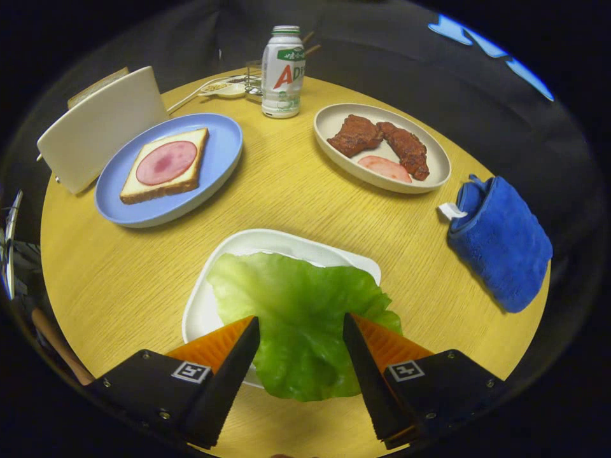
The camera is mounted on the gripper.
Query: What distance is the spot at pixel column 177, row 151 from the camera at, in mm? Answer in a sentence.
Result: From the lens, the spot at pixel column 177, row 151 is about 199 mm away.
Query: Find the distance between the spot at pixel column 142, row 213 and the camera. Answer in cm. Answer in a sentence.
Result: The spot at pixel column 142, row 213 has a depth from the camera of 17.3 cm.
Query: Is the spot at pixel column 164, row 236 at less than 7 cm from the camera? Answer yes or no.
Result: no
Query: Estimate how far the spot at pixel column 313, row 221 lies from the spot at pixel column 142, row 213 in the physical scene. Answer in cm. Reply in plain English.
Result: Straight-line distance, the spot at pixel column 142, row 213 to the spot at pixel column 313, row 221: 19.0 cm.
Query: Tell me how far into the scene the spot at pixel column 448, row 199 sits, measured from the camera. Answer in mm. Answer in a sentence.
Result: From the lens, the spot at pixel column 448, row 199 is about 244 mm away.
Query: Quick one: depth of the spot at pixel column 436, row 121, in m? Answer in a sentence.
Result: The range from the camera to the spot at pixel column 436, row 121 is 0.363 m.
